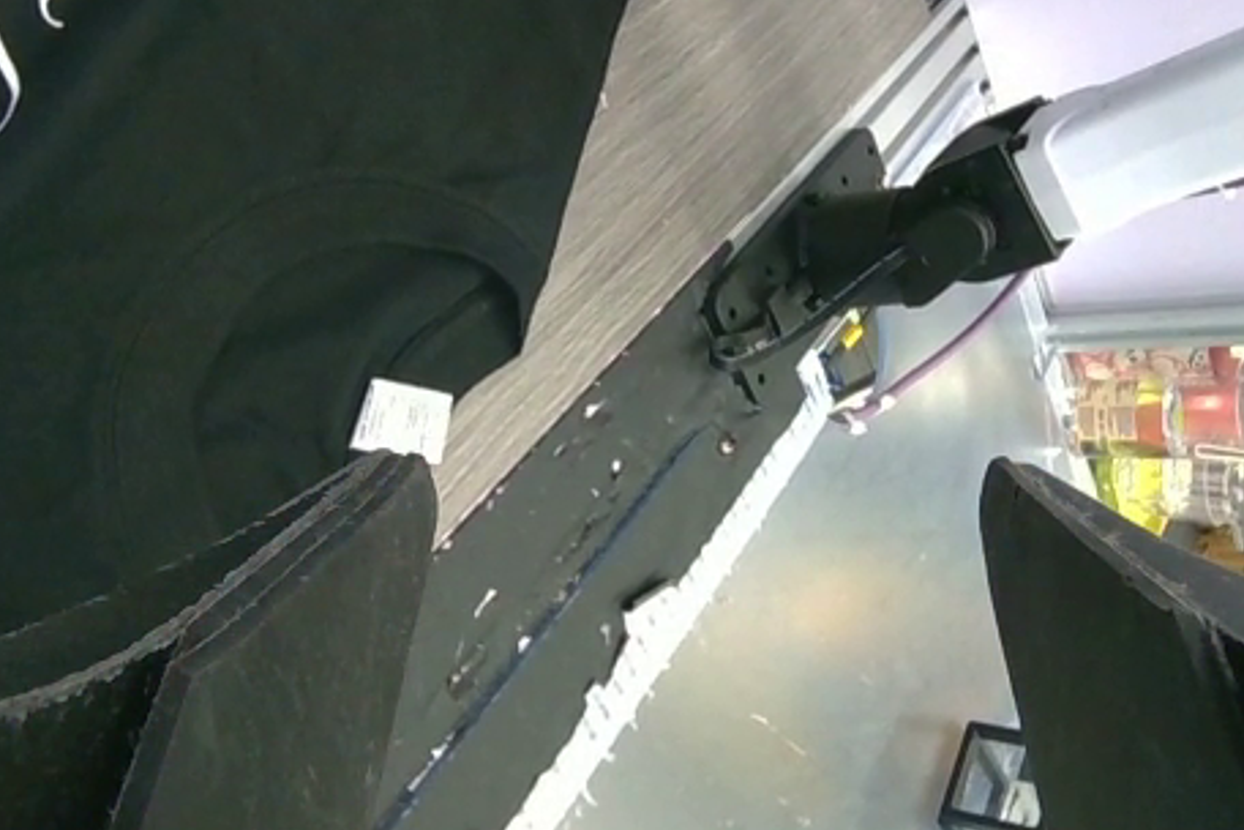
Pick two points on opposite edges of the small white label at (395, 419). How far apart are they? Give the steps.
Real size ≈ 3.1 cm
Edges: (358, 412), (449, 431)
Apparent size = √((449 − 358)² + (431 − 412)²) = 93 px
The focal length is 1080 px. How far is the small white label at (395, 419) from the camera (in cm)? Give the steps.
Distance = focal length × real size / apparent size = 1080 × 3.1 / 93 = 36.0 cm
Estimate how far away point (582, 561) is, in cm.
44.8
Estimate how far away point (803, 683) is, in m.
0.58
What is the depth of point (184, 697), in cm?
7.8
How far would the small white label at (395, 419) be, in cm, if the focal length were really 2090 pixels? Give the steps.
Distance = focal length × real size / apparent size = 2090 × 3.1 / 93 = 69.7 cm
